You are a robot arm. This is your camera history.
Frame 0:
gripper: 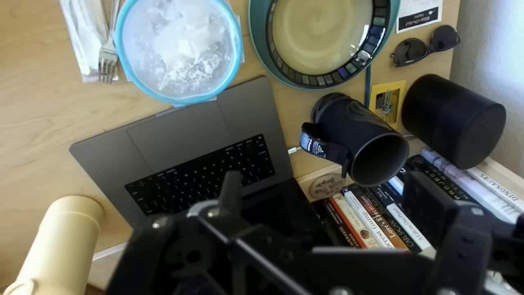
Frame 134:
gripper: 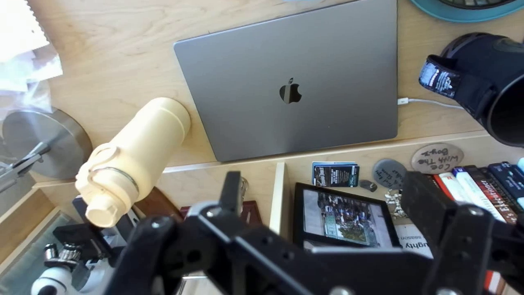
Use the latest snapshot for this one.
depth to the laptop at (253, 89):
52.6 centimetres
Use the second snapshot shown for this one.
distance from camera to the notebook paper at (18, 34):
49.0 centimetres
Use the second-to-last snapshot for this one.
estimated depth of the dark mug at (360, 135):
45.8 centimetres
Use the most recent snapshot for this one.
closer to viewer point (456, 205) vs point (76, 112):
point (456, 205)
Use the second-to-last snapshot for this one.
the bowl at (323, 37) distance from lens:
49.9 centimetres
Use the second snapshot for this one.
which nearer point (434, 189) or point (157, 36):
point (434, 189)
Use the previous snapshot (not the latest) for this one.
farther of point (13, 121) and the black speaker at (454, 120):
the black speaker at (454, 120)
